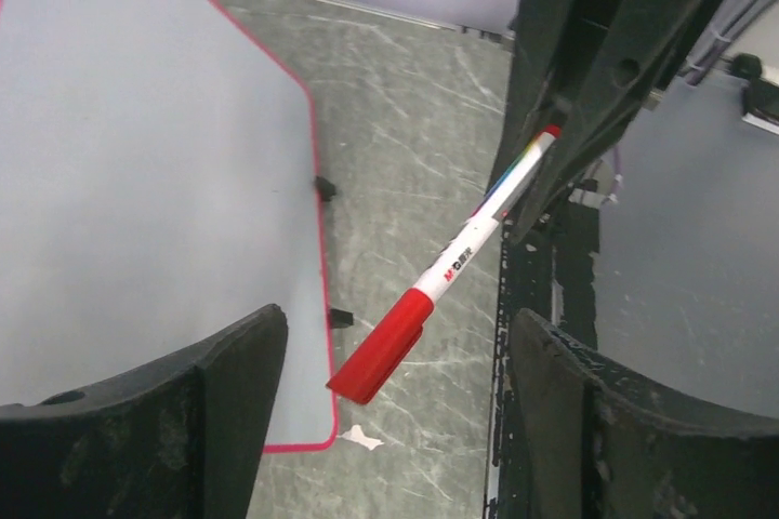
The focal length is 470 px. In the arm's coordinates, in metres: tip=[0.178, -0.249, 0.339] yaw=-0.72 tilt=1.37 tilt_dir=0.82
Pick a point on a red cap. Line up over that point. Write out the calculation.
Red cap: at (387, 351)
Where the gripper would land: (398, 317)
Offset right in the image ≈ -0.004 m
Offset up in the image ≈ -0.013 m
Image right, in the arm's axes = (cos(yaw), sin(yaw)) = (cos(-0.72), sin(-0.72)) = (0.752, -0.659)
Image up, in the arm's axes = (-sin(yaw), cos(yaw)) = (0.659, 0.752)
Move = offset right × image right + offset up × image up = -0.004 × (0.752, -0.659) + (-0.013) × (0.659, 0.752) = (-0.012, -0.007) m
Goal = tip + move = (0.178, -0.249) + (-0.012, -0.007) = (0.166, -0.256) m
Distance to move = √((-0.012)² + (-0.007)²) = 0.014 m
Lined up to begin with (within 0.02 m)? 0.014 < 0.02, so yes
